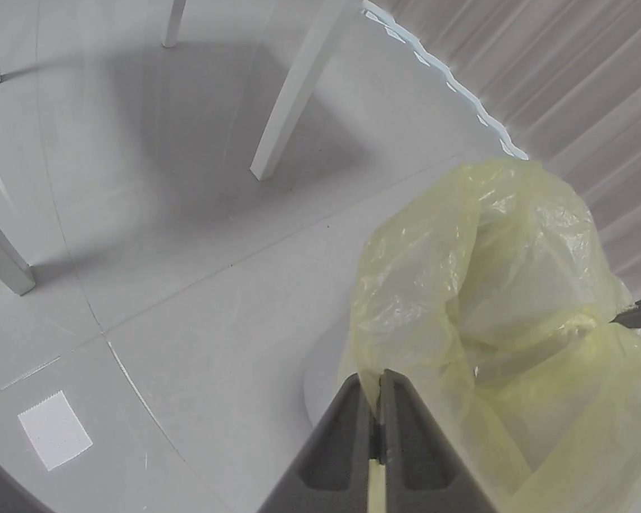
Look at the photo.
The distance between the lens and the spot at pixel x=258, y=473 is 26 centimeters.
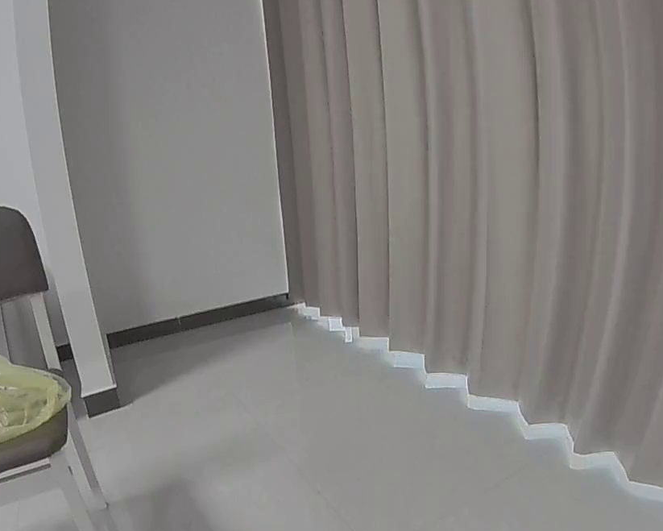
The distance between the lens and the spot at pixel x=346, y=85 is 180 centimeters.
